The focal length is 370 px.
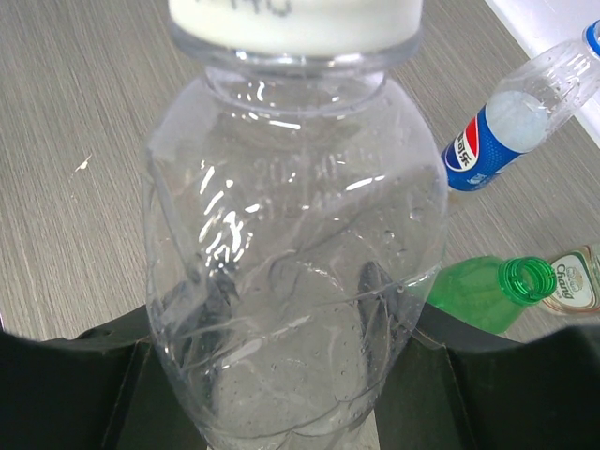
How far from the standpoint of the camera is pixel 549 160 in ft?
1.518

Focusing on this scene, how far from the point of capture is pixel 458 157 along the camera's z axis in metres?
0.322

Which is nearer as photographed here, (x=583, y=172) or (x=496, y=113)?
(x=496, y=113)

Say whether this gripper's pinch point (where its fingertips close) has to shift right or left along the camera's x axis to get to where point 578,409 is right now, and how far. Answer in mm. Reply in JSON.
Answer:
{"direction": "right", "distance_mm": 29}

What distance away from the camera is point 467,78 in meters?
0.491

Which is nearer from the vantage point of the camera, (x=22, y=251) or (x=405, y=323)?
(x=405, y=323)

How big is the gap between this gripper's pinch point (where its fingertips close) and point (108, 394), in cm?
9.7

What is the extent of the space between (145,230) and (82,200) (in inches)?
2.76

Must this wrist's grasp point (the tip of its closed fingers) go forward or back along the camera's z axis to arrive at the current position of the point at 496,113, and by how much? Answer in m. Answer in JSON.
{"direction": "forward", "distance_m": 0.127}

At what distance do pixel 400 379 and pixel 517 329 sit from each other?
36.3cm

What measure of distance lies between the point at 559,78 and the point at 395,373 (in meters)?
0.245

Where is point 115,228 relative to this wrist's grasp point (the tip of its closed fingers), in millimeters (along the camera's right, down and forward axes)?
(-178, -14, 205)

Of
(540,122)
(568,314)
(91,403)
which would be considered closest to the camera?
(91,403)

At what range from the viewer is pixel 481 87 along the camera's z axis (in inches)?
19.29

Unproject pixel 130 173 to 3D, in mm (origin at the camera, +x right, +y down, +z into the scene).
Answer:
(-176, -52, 376)

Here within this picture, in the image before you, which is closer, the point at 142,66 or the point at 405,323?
the point at 405,323

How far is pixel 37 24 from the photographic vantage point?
0.423 m

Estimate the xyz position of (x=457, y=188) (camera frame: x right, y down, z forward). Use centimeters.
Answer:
(14.8, -3.4, 34.7)

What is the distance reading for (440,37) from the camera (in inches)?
20.15

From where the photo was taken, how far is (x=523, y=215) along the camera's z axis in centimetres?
42.8

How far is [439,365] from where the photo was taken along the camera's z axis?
60mm

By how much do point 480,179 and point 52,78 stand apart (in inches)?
18.03

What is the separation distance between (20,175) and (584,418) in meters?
0.450

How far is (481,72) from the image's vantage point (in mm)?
500

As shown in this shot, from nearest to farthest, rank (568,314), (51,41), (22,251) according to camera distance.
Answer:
1. (22,251)
2. (568,314)
3. (51,41)

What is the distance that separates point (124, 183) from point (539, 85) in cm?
36.8

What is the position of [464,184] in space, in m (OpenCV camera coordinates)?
(0.150, -0.037, 0.337)
